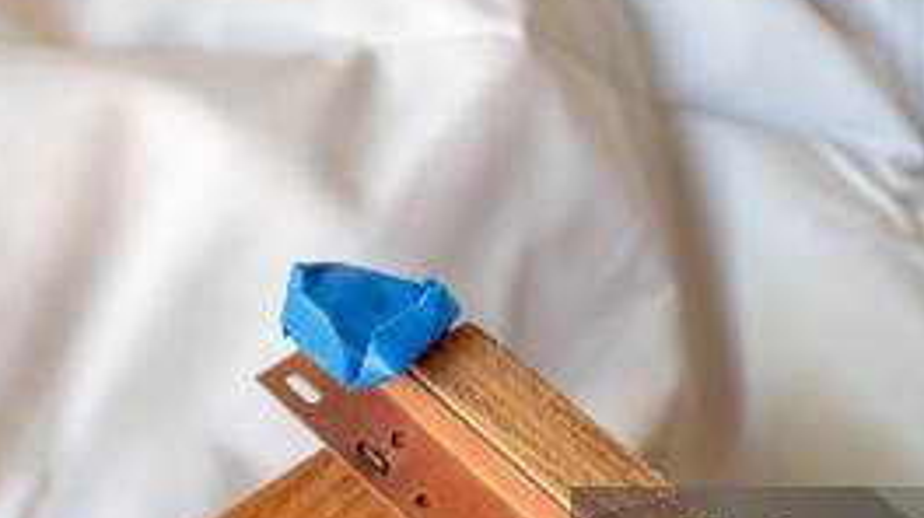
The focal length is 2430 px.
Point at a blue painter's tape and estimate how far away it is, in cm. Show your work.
Position in the image: (362, 320)
Edges: (281, 316), (449, 327)
Size in the image = √((449 − 281)² + (327 − 316)²) = 168 px
True size ≈ 2.8 cm
Depth = focal length × true size / size in the image = 2430 × 2.8 / 168 = 40.5 cm
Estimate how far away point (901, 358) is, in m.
0.516
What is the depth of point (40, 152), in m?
0.486
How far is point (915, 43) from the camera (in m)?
0.579
